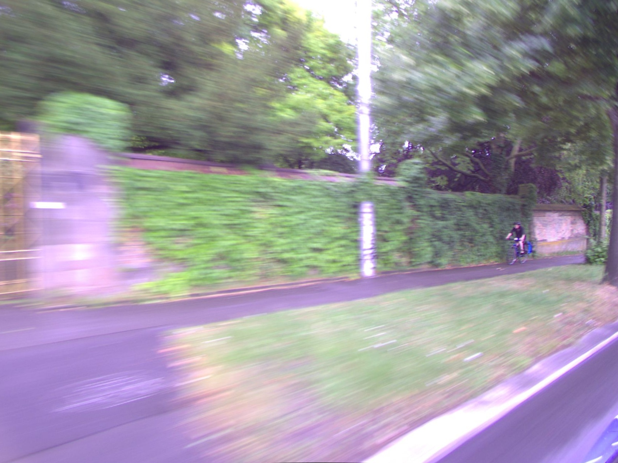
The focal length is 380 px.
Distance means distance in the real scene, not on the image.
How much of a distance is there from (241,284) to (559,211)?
1874 cm

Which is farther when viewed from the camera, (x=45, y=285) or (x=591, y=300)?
(x=591, y=300)

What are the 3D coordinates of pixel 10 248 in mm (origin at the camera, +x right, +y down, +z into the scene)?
(-4412, 242, 5816)

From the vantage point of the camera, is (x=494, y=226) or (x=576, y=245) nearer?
(x=494, y=226)

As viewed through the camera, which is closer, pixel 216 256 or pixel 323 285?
pixel 216 256

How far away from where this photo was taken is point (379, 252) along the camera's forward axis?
34.3 ft

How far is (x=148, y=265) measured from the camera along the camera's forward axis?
22.8 ft

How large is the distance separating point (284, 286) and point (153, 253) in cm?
270

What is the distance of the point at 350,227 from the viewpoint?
9935mm

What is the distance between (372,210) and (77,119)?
6.61 meters

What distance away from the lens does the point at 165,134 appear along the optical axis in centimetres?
888

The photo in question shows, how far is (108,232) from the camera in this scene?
6395 mm

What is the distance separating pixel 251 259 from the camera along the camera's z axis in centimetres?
810

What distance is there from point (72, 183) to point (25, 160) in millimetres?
769

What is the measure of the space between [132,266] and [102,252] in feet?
1.86

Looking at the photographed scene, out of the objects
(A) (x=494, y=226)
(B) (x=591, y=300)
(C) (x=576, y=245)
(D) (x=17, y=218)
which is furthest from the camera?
(C) (x=576, y=245)

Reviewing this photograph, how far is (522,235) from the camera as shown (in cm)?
1469

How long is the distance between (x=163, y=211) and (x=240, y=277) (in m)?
2.01

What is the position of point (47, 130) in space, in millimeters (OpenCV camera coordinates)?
(-3967, -1470, 5928)

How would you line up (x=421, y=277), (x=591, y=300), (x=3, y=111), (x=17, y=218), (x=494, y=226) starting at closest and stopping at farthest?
(x=17, y=218) < (x=591, y=300) < (x=3, y=111) < (x=421, y=277) < (x=494, y=226)

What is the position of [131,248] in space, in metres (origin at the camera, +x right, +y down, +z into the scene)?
(-3.10, 0.29, 6.82)

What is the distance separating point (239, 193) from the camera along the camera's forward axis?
7.89 meters

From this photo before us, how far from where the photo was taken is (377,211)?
34.7ft
